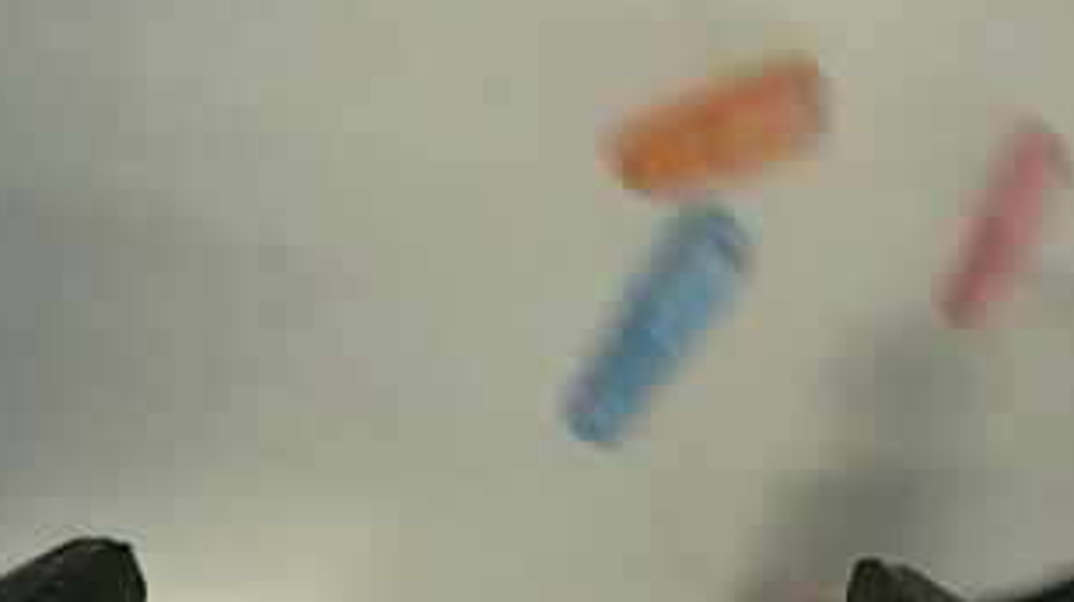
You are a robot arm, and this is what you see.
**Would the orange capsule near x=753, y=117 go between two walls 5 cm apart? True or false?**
true

